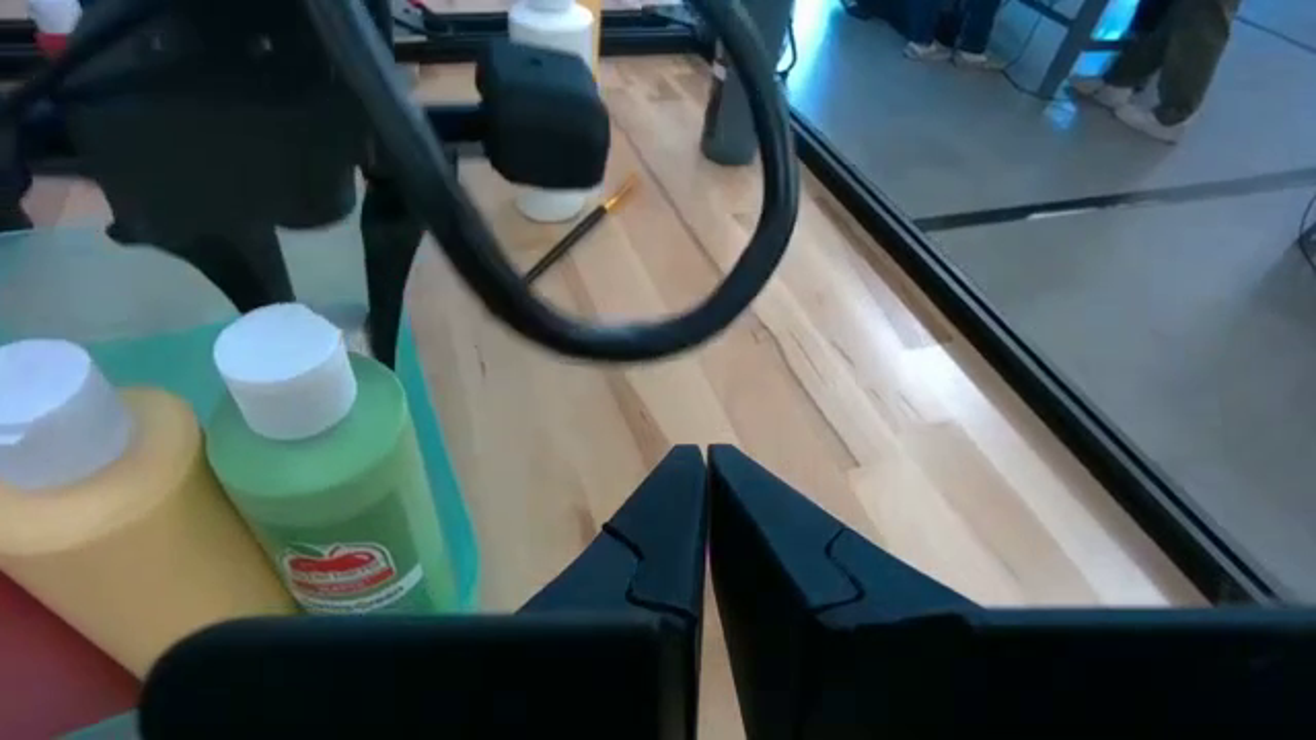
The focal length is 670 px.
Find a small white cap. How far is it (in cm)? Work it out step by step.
Location: (280, 348)
Edge pixels: (259, 309), (320, 431)
Apparent span = √((320 - 259)² + (431 - 309)²) = 136 px
Actual span ≈ 3.2 cm
Distance = focal length · actual span / apparent span = 670 · 3.2 / 136 = 15.8 cm
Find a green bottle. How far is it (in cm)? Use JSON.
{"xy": [313, 451], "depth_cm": 16.5}
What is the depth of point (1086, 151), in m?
2.646
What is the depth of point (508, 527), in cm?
31.0
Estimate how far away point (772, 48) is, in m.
0.495
